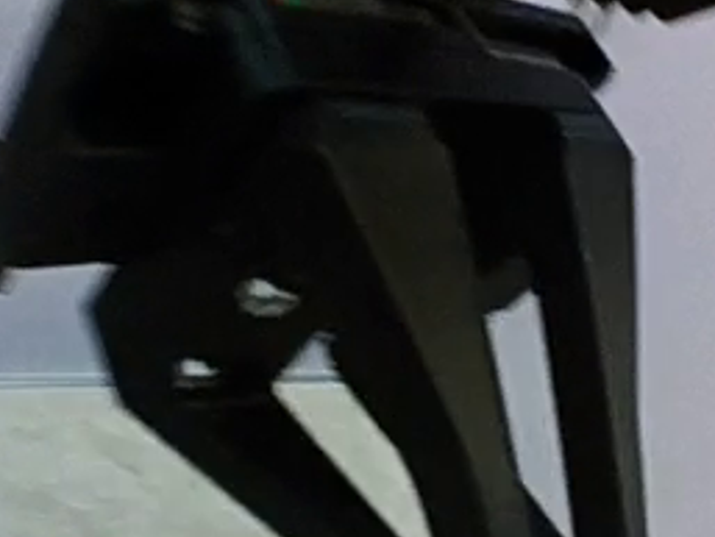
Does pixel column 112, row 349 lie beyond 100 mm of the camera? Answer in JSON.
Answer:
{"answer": true}
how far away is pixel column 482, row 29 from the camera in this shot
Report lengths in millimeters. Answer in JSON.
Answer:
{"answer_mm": 147}
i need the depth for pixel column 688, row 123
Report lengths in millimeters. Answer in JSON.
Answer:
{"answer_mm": 674}
